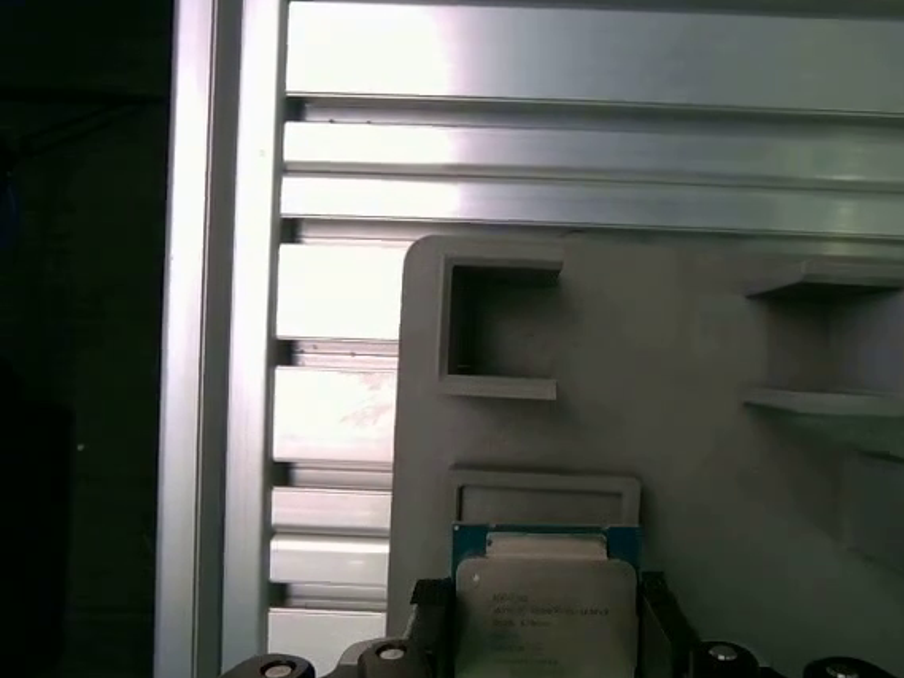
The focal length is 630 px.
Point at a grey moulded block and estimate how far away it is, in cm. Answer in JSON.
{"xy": [846, 324], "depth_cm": 18.7}
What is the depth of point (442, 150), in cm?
20.7
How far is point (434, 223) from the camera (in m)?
0.21
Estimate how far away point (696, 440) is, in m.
0.20
